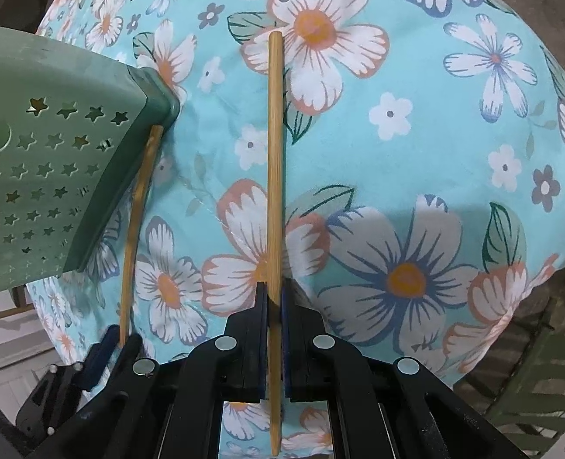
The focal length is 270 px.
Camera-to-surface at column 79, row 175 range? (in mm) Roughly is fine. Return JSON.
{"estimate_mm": 127}
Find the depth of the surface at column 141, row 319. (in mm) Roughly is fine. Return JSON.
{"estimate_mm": 160}
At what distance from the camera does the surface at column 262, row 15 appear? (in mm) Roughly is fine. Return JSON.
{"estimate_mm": 106}
